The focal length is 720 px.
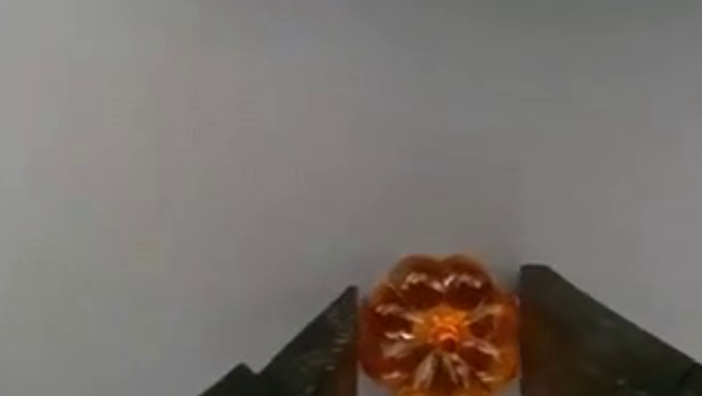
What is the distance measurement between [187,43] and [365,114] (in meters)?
0.029

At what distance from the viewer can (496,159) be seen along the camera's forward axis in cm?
10.7

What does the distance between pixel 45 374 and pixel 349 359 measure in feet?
0.159

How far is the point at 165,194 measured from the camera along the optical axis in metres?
0.107

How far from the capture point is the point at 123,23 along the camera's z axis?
0.108m

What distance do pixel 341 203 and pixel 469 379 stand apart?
31 mm

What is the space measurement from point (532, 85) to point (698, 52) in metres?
0.026

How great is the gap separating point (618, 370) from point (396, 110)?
0.050 metres

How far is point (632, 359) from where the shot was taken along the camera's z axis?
0.076 m

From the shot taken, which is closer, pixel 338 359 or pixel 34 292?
pixel 338 359

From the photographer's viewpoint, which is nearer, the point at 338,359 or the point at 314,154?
the point at 338,359

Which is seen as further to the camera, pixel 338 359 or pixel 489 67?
pixel 489 67

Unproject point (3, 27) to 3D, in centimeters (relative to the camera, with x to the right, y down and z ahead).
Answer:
(-5.3, -2.6, 10.8)

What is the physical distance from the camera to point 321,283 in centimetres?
10.6

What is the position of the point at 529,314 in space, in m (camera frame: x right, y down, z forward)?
(0.023, 0.015, 0.094)

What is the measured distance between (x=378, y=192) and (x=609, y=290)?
0.037 meters

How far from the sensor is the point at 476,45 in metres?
0.107

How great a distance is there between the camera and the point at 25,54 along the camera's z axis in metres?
0.107

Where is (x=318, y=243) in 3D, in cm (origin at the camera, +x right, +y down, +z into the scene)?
(-0.5, 0.7, 10.6)

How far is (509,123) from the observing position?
0.107 m

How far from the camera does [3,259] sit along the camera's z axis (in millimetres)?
106
